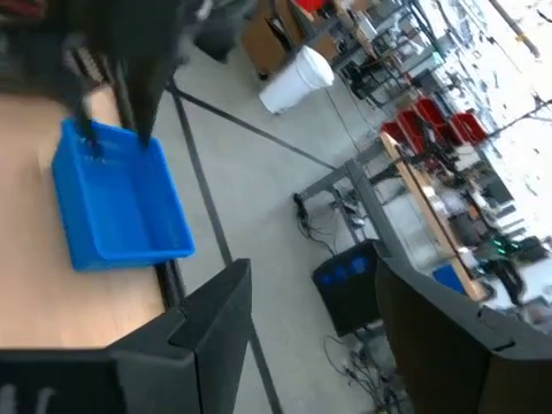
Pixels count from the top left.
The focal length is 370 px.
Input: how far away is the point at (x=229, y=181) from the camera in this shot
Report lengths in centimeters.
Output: approximately 230.7 centimeters
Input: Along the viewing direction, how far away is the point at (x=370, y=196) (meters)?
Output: approximately 2.607 meters
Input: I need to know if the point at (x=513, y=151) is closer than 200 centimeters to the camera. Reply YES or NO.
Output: NO
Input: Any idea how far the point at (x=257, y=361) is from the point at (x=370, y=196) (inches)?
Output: approximately 55.4 inches
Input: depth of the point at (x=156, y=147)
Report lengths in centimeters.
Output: approximately 43.9 centimeters
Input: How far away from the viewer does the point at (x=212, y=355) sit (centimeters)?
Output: approximately 6.4 centimeters
